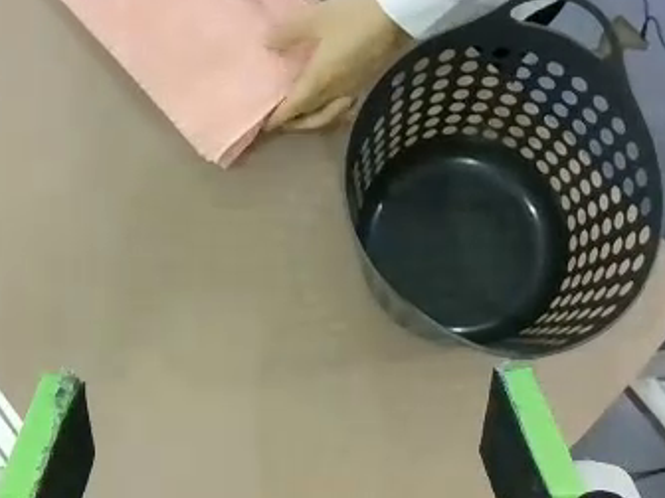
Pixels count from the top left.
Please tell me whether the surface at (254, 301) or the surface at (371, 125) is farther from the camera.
the surface at (254, 301)
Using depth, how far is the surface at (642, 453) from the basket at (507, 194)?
115 centimetres
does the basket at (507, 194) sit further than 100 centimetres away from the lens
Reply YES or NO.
NO
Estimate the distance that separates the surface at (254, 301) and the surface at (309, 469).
16 centimetres
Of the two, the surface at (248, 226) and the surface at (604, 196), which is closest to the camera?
the surface at (604, 196)
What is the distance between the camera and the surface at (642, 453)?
154 centimetres
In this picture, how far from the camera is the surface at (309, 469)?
63 centimetres
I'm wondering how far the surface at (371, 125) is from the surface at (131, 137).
28 centimetres
